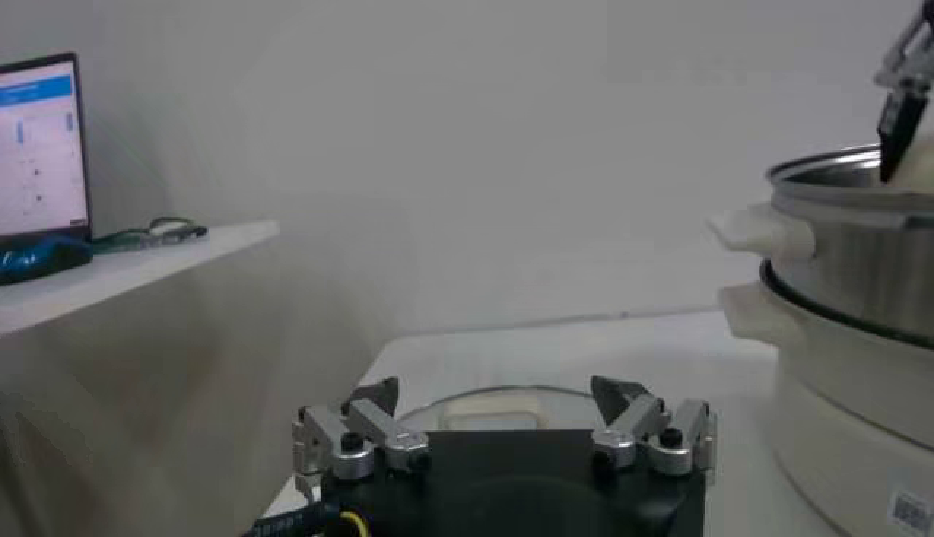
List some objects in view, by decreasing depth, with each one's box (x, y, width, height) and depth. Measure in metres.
laptop: [0, 53, 92, 197]; 0.628 m
blue computer mouse: [0, 235, 93, 50]; 0.401 m
stainless steel steamer pot: [711, 146, 223, 201]; 0.246 m

